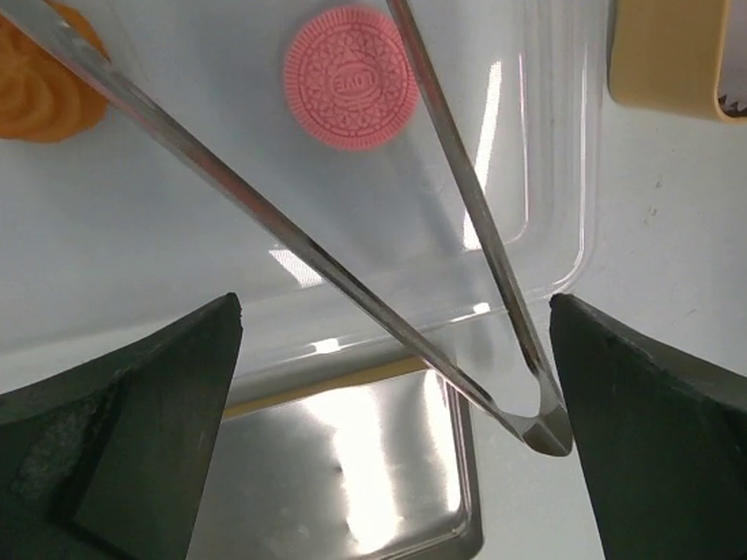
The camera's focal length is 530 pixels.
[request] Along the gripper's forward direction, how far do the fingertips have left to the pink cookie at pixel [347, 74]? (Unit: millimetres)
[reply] 69 mm
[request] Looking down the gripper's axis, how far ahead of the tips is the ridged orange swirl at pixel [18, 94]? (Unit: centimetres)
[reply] 4 cm
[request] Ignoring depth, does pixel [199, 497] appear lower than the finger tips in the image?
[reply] yes
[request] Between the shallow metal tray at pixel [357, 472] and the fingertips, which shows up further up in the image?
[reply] the fingertips
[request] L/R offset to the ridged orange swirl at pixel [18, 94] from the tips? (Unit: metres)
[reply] 0.10 m left
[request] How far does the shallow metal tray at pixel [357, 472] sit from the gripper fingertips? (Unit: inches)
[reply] 5 in
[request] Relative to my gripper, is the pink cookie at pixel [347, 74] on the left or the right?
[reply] left
